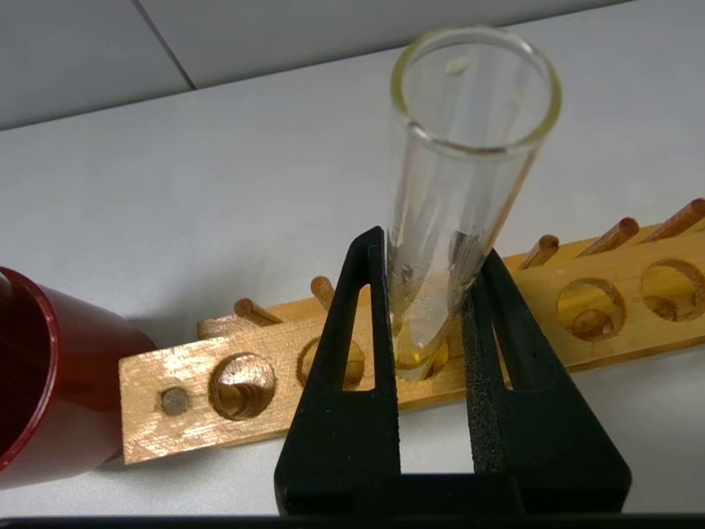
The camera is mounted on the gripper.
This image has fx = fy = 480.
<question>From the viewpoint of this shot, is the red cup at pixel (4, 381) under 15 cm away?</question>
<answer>No</answer>
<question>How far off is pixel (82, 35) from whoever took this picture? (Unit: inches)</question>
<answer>10.5 in</answer>
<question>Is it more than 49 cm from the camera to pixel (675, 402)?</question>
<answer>No</answer>
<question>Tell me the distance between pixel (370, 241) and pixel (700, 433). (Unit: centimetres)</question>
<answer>20.4 cm</answer>
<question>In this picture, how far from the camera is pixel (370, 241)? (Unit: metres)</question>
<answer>0.125 m</answer>
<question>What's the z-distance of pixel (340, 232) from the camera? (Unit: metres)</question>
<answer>0.272 m</answer>
